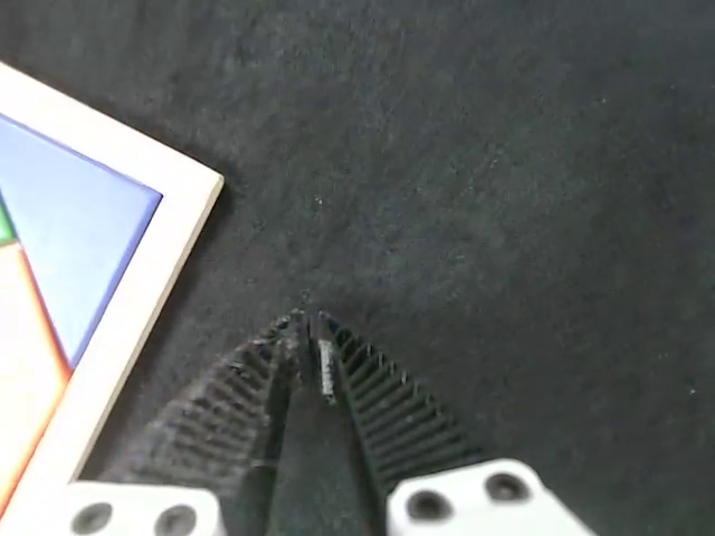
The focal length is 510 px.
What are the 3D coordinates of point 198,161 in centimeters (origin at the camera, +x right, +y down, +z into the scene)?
(-3.9, -2.5, 12.9)

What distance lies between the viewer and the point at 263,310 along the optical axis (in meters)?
0.133

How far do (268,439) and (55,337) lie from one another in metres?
0.070

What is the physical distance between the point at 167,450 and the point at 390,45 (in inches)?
4.19

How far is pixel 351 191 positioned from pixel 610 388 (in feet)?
0.296

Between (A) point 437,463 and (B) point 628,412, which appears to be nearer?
(A) point 437,463

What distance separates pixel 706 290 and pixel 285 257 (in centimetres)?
11.7

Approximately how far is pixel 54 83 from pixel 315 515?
13.0 cm

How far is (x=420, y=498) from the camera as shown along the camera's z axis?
7.7 cm

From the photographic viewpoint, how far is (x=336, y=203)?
0.436ft

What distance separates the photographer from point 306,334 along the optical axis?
5.14 inches

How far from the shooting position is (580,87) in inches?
5.32

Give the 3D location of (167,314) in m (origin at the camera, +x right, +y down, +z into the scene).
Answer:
(-0.048, 0.014, 0.132)

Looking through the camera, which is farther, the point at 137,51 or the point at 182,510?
the point at 137,51

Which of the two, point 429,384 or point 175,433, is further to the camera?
point 429,384

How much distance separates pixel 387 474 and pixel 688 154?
0.121m

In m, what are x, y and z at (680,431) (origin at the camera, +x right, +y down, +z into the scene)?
(0.094, 0.049, 0.145)

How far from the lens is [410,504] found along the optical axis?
76mm

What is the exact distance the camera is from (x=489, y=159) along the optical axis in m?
0.135

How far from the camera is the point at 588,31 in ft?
0.440

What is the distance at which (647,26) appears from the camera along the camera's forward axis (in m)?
0.135
